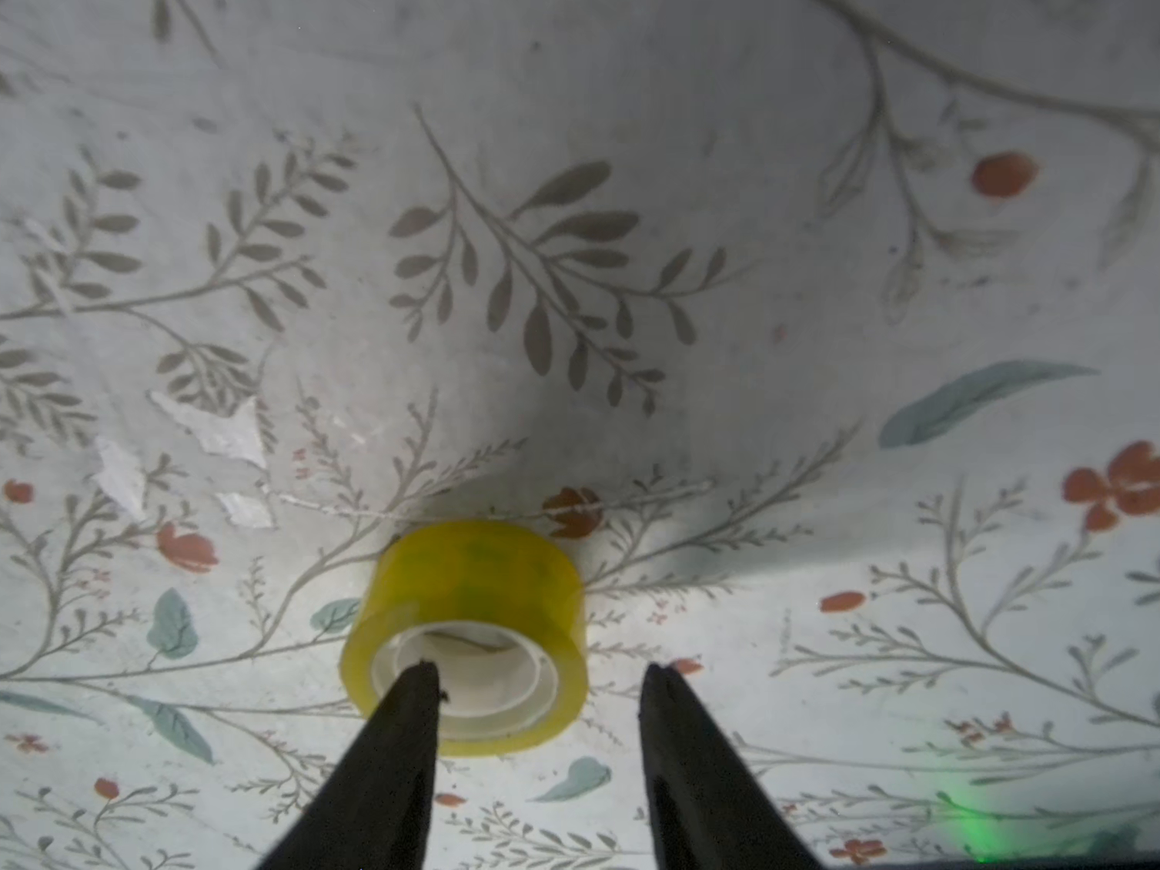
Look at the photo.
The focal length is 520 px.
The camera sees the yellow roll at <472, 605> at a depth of 93 mm.
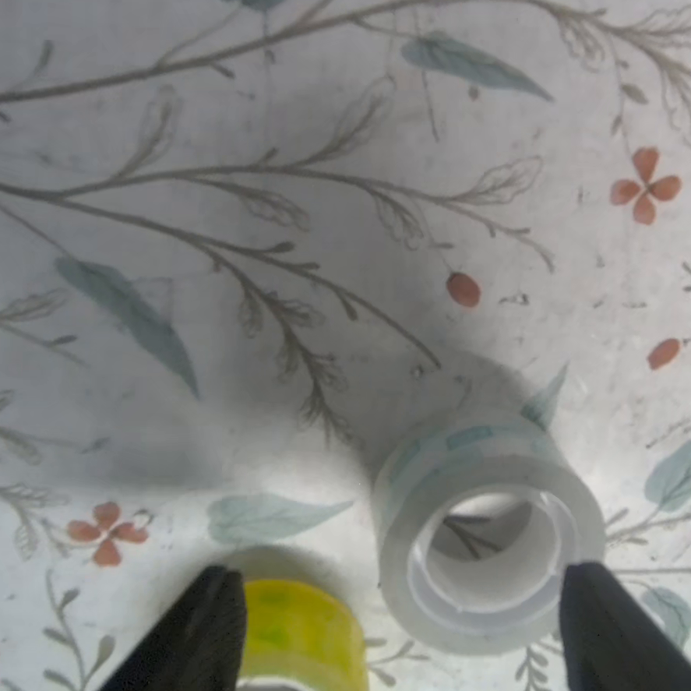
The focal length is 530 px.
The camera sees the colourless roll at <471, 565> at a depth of 123 mm.
